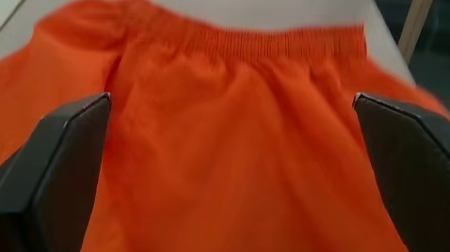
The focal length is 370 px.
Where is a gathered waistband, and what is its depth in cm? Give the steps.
Pixel: (146, 18)
Opposite edges: (122, 18), (366, 50)
Apparent size = √((366 - 122)² + (50 - 18)²) = 246 px
True size ≈ 19.8 cm
Distance from the camera = focal length · true size / apparent size = 370 · 19.8 / 246 = 29.8 cm
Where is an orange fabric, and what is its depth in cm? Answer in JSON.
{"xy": [238, 184], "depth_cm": 19.7}
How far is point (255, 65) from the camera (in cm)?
26.4
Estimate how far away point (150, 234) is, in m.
0.182
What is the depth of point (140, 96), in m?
0.259
